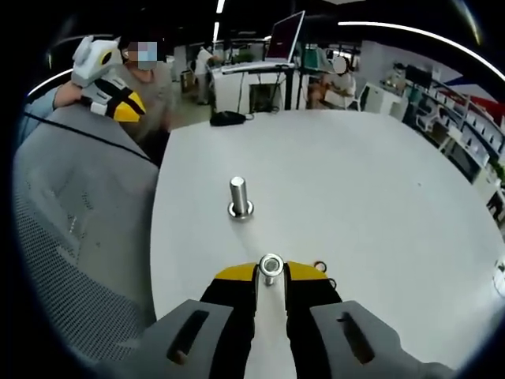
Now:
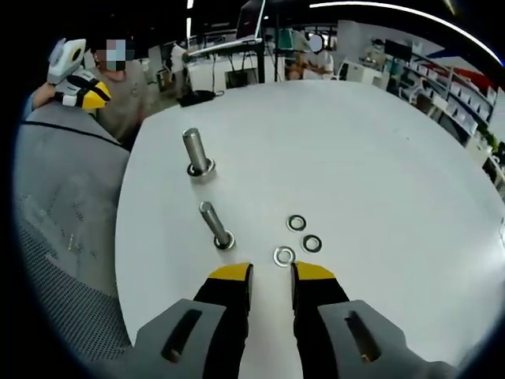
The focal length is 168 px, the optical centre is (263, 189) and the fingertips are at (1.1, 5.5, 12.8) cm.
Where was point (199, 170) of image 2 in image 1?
[239, 213]
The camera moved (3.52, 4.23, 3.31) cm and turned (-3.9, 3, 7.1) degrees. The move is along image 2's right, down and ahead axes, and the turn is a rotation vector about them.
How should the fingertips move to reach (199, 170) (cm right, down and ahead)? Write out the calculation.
Match in image 1: (239, 213)
Lens distortion: small
Without the rotation = (239, 213) rotated by (3.9, -3, -7.1) degrees = (233, 205)
Parallax in y = 205 - 170 = 35 px
Pixels from centre = 205 - 189 = 16 px
Depth = (focal length * move down - pixels from centre * move ahead) / parallax = (168 * 4.23 - 16 * 3.31) / 35 = (710.64 - 52.96) / 35 = 657.68 / 35 = 18.8 cm
Right of the camera ≈ -7.6 cm
Down from the camera ≈ -2.2 cm
Offset = (right, down, depth) - fingertips = (-7.6, -2.2, 18.8) - (1.1, 5.5, 12.8) = (-8.7, -7.7, 6.0) cm
Is that point where the fingertips would close? no
